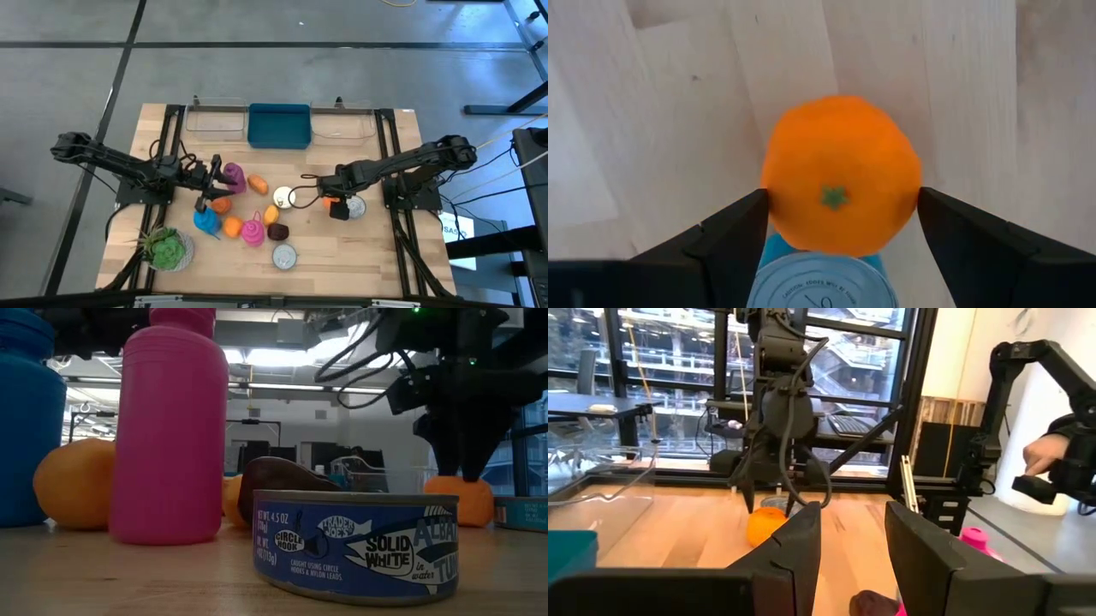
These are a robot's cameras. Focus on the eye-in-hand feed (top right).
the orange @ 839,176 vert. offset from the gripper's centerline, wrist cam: 1.2 centimetres up
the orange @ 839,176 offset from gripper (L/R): 0.4 centimetres to the left
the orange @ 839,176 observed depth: 10.0 centimetres
